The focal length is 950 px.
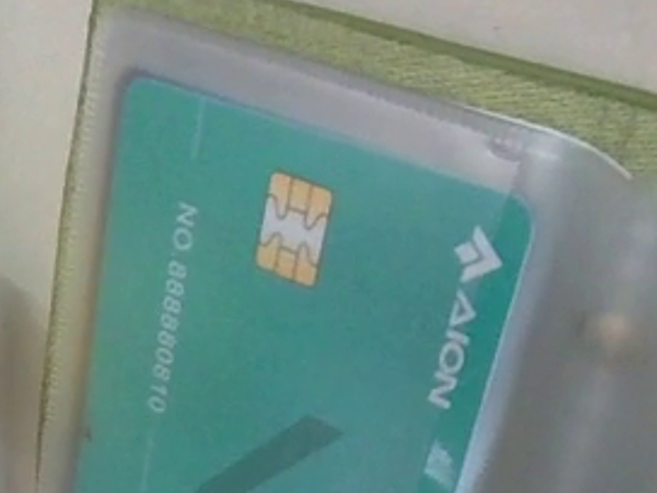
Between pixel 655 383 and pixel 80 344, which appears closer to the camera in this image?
pixel 655 383

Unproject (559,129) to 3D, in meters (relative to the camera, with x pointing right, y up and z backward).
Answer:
(0.023, 0.011, -0.097)

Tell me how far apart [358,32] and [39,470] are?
86mm

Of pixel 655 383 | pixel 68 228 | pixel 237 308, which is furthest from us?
pixel 68 228

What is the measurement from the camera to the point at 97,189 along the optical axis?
13.5 cm

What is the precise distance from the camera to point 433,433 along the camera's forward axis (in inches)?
4.09

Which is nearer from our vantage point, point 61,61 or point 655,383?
point 655,383

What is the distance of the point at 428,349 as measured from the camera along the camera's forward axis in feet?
0.340

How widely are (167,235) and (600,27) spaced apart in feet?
0.190

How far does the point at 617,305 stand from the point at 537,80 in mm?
24

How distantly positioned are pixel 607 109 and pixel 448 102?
0.64 inches

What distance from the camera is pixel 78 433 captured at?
139 millimetres

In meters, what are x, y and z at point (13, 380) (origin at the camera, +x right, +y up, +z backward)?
(-0.051, -0.022, -0.152)

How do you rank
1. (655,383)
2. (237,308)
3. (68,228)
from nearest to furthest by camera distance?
1. (655,383)
2. (237,308)
3. (68,228)

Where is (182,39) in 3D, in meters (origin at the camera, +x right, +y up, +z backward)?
(-0.018, 0.025, -0.123)

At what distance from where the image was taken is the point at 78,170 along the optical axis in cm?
13.7

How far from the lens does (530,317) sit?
9.6cm

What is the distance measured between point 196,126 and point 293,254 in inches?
0.82

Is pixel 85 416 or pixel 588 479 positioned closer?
pixel 588 479

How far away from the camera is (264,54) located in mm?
115

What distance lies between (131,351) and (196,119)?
0.033 metres

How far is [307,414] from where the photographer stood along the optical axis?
11.3cm

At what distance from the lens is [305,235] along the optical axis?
4.38 inches
